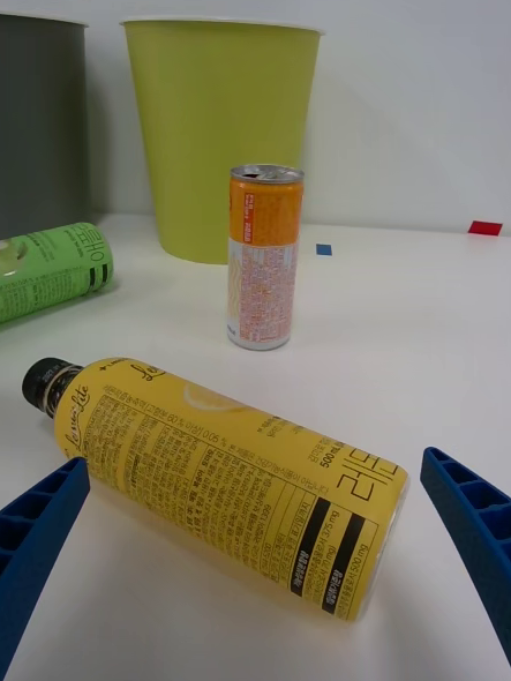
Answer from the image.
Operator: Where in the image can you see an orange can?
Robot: (263, 259)
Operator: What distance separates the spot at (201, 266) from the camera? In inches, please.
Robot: 19.8
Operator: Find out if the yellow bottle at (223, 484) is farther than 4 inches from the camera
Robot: Yes
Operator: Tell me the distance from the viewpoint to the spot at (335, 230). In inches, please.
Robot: 25.0
